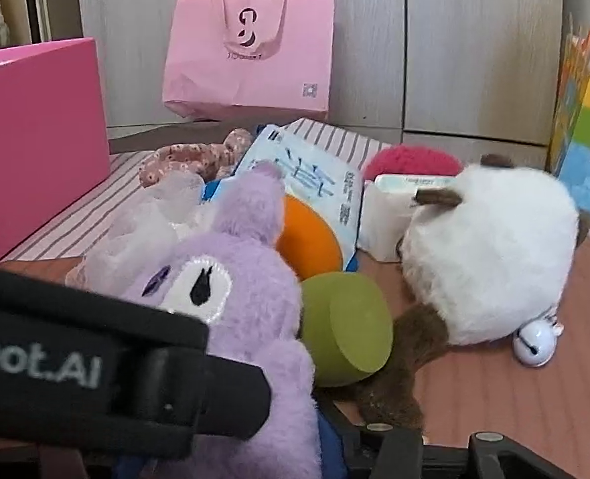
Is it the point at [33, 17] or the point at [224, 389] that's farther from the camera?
point at [33, 17]

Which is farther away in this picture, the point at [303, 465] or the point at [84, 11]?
point at [84, 11]

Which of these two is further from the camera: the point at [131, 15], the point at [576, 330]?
point at [131, 15]

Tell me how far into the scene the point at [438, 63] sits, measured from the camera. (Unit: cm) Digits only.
97.8

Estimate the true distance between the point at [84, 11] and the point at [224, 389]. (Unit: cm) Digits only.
112.9

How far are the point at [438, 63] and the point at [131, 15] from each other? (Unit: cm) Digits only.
65.9

